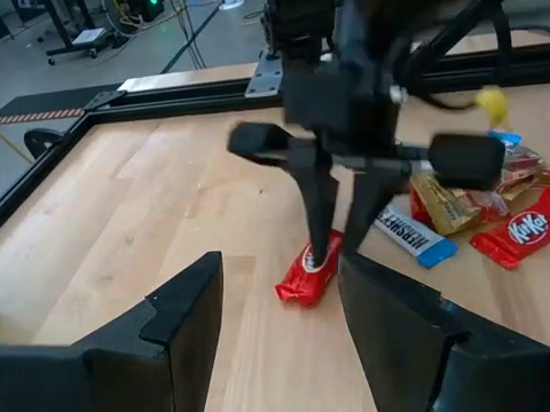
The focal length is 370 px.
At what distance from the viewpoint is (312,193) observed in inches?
10.68

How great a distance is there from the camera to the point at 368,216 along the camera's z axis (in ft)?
0.849

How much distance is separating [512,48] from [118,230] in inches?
22.23

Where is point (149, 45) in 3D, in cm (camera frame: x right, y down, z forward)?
(-134.3, -172.1, 387.4)

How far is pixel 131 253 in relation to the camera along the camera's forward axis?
0.377m

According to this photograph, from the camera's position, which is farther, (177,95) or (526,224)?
(177,95)

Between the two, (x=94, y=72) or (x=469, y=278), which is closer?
(x=469, y=278)

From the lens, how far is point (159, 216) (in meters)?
0.415

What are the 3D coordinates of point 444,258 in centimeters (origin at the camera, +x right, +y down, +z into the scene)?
(13.7, 4.3, 31.3)

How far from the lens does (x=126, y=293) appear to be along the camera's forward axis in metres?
0.339

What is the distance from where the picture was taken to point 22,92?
351.3cm

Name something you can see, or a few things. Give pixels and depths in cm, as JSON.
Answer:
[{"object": "red candy bar", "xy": [312, 271], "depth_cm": 30.1}]

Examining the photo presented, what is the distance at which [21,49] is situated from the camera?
15.799ft

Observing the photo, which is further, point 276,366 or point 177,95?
point 177,95

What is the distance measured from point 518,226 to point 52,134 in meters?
0.620

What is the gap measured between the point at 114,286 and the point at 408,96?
438 mm

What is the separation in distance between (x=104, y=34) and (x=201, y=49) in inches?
56.76

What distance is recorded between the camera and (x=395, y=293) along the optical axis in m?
0.079
